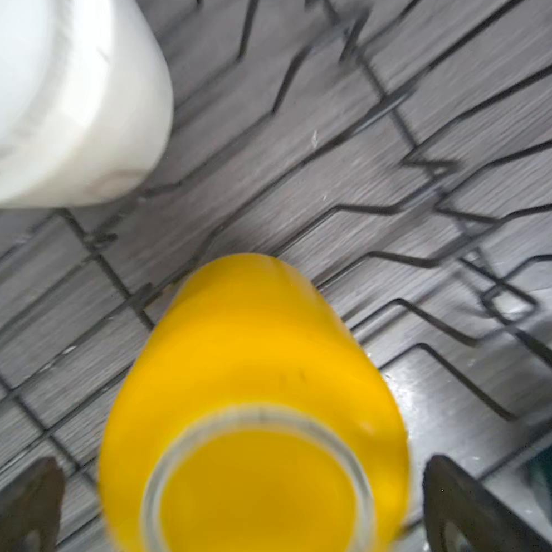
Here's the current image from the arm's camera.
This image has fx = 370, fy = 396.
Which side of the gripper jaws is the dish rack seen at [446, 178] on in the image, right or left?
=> Right.
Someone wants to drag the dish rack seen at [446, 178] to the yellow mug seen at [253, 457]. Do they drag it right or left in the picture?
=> Left.
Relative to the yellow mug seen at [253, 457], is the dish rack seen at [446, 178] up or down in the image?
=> Up.
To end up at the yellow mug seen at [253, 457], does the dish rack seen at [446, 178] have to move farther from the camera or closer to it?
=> Closer.
